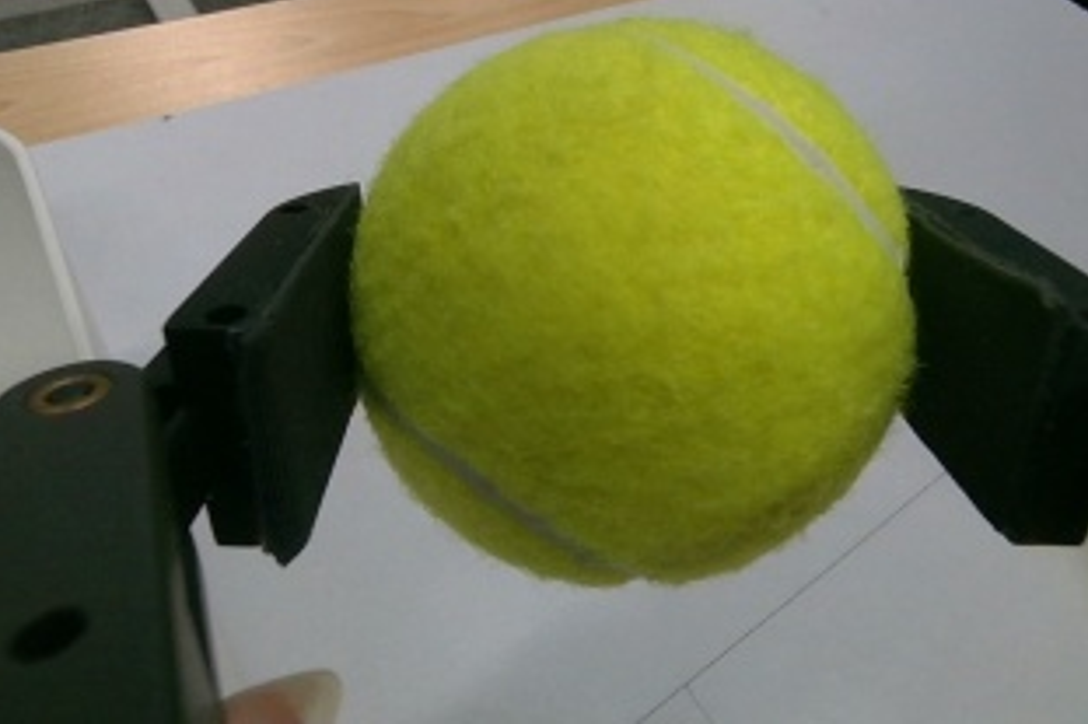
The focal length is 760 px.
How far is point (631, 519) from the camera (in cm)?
8.3
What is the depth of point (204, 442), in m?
0.08
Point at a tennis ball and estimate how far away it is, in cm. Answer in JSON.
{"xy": [634, 320], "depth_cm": 7.6}
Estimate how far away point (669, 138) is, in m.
0.08
